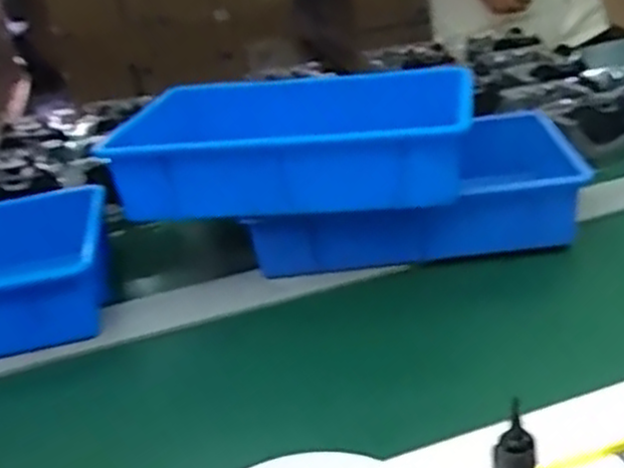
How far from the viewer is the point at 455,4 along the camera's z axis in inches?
65.57

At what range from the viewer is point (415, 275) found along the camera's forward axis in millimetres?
877

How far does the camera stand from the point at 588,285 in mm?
889

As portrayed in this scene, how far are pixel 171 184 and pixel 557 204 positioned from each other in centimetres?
44.5

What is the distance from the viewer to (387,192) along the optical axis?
2.684ft

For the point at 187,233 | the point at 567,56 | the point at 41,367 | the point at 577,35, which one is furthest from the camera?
the point at 577,35

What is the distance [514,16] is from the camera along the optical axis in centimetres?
164.7

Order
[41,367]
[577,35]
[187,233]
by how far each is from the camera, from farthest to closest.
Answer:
[577,35]
[187,233]
[41,367]

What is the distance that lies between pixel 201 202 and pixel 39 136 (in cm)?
56.0

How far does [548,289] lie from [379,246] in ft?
0.709

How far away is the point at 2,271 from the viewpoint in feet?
3.464

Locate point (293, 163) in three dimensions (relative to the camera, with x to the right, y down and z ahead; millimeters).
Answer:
(-16, -71, 780)

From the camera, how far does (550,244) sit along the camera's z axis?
2.893 feet

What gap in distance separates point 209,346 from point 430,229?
11.48 inches

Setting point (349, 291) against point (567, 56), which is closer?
point (349, 291)

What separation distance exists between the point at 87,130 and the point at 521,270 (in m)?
0.775

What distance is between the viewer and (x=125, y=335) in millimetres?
856

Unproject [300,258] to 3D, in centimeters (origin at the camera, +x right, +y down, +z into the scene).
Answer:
(-1.1, 3.2, 89.8)

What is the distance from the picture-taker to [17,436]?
0.831 meters

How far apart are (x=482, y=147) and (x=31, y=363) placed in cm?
65.3

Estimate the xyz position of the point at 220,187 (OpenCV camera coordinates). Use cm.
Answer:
(-9.7, -4.9, 82.4)

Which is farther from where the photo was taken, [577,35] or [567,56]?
[577,35]

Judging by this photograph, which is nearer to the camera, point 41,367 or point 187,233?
point 41,367
